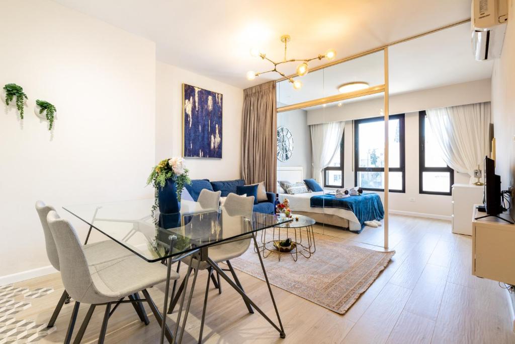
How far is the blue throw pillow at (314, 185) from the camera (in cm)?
444.9
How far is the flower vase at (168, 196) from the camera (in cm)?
194.0
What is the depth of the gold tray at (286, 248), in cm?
310.7
